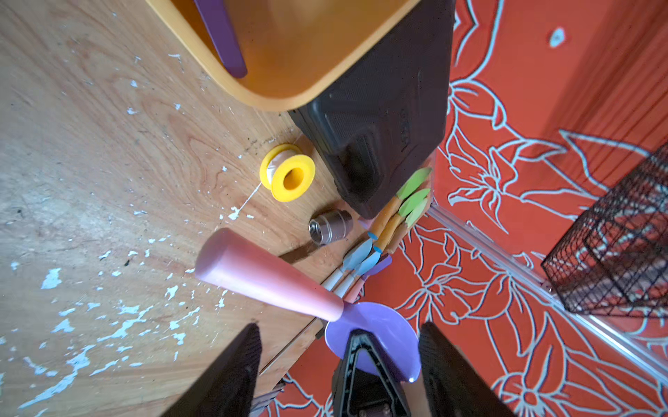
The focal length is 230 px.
<question>To place a caption next to the pink handle inside the gap between the pink handle and the gripper, should it sit to the left or right of the pink handle?
a. right
b. left</question>
<answer>a. right</answer>
<question>Lowering the maximum range of a depth filter until one of the metal nut @ [331, 227] or the pink handle is dropped, which goes first?
a. the metal nut
b. the pink handle</question>
<answer>a. the metal nut</answer>
<question>If the gripper traveled in a straight line from the camera to each object, which trip would be longer, the metal nut @ [331, 227] or the pink handle?
a. the pink handle
b. the metal nut</question>
<answer>b. the metal nut</answer>
